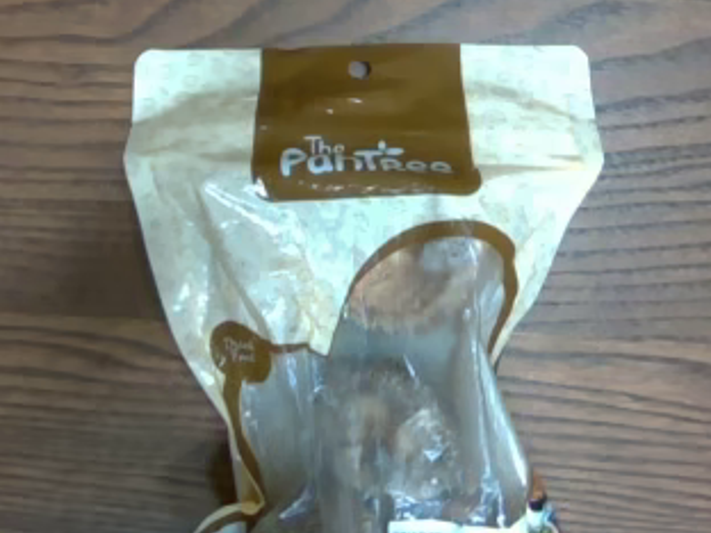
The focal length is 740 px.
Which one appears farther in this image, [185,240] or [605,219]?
[605,219]

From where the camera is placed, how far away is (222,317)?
23.9 cm

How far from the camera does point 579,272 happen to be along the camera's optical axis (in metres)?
0.264

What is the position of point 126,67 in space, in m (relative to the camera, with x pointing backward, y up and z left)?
(-0.251, 0.070, 0.080)

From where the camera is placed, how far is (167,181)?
23.0 cm

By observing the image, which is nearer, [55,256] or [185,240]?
[185,240]

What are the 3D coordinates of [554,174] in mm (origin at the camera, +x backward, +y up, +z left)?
(-237, 30, -63)

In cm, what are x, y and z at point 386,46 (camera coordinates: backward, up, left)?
(-25.3, 7.6, -1.0)

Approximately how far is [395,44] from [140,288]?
12.3cm

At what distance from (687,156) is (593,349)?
0.247 feet

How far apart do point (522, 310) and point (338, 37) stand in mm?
113

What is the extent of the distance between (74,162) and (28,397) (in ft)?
0.276

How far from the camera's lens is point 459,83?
0.249 m

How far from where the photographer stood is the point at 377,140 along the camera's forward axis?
0.769ft

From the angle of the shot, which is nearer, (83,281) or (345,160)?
(345,160)

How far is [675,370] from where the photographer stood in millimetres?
268

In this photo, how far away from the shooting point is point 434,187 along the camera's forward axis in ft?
0.736

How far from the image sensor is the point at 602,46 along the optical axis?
25.8 cm

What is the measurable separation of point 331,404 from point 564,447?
8.9 cm

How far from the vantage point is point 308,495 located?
0.785 feet

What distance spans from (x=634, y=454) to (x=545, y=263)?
78 millimetres
